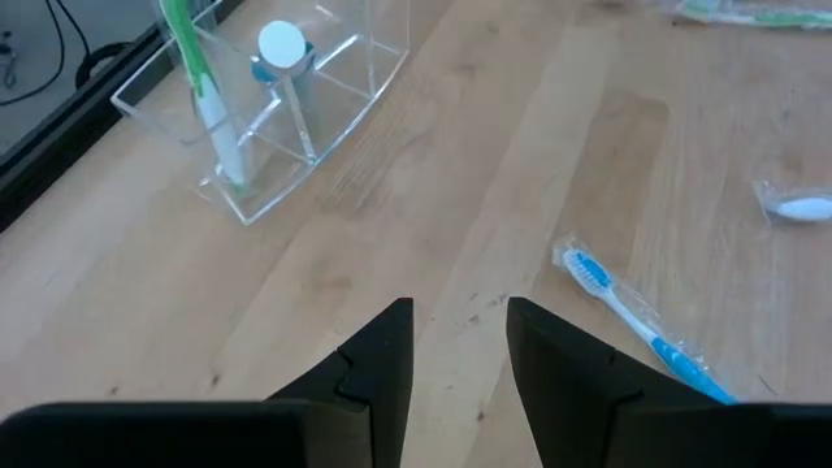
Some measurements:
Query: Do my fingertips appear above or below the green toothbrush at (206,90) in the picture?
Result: below
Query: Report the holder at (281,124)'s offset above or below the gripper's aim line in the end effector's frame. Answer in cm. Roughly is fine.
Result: up 3 cm
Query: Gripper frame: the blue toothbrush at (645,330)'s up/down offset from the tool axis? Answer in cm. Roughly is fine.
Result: down 7 cm
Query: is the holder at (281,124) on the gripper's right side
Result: no
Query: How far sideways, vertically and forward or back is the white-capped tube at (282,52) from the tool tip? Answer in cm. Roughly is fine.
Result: left 8 cm / up 7 cm / forward 13 cm
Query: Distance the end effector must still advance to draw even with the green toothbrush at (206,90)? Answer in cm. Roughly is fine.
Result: 14 cm
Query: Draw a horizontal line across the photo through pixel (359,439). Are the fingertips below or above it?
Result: above
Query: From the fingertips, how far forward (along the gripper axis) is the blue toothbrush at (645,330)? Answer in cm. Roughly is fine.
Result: 10 cm
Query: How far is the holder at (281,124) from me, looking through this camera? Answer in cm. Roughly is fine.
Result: 29 cm
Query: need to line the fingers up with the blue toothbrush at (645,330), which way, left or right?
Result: right
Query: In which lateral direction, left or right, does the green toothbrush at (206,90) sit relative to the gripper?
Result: left
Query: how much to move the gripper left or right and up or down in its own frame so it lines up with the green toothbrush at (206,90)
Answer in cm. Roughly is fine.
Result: left 12 cm / up 5 cm
